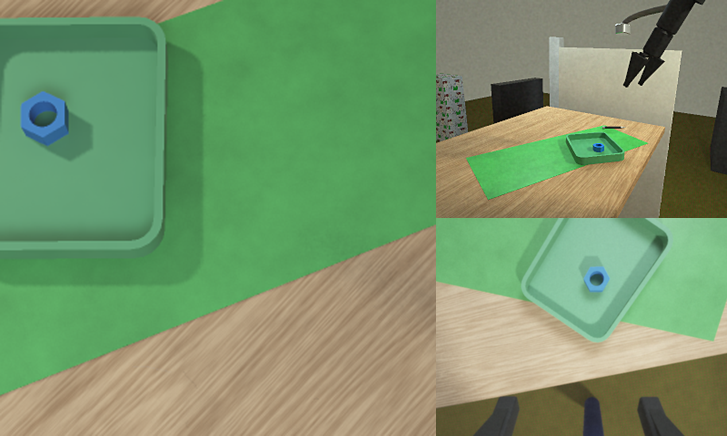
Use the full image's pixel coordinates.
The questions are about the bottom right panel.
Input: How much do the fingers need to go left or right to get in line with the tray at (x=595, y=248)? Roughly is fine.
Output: Roughly 1 in to the right.
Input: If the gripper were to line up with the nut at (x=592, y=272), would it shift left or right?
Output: Looks like right.
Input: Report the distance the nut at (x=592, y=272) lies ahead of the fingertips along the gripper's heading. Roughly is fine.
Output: 9 in more.
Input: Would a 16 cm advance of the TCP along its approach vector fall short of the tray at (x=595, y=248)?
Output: Yes.
